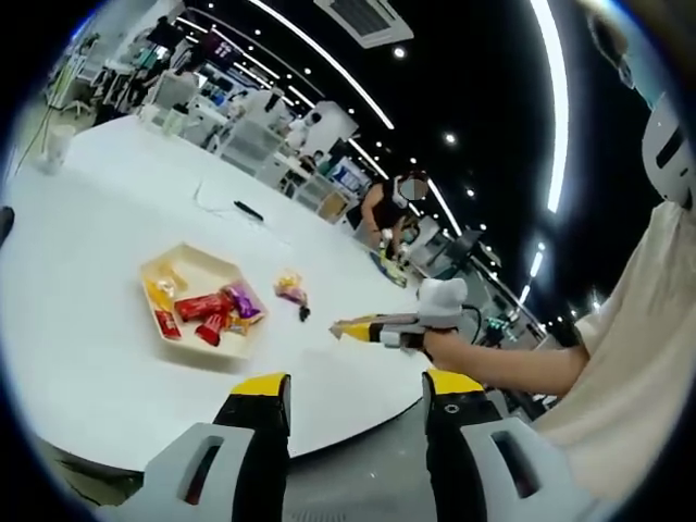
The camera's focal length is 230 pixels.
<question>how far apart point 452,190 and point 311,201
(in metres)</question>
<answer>3.53 m</answer>
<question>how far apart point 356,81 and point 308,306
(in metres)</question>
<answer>4.27 m</answer>
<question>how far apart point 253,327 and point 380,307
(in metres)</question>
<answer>0.62 m</answer>
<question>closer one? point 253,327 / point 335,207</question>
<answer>Point 253,327</answer>
